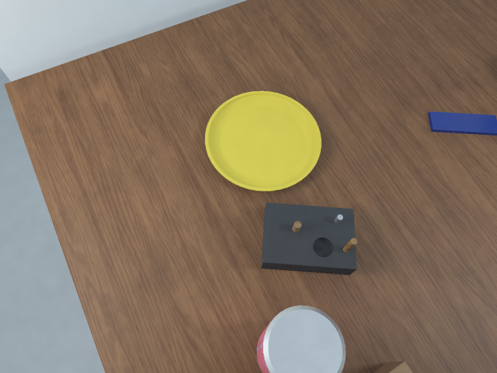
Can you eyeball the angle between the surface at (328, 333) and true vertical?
90°
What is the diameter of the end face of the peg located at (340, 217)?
7 mm
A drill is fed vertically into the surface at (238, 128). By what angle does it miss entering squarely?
0°
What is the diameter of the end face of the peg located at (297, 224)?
9 mm
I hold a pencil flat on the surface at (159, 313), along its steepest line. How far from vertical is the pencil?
90°
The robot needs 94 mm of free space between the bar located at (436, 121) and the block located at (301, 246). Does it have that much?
yes
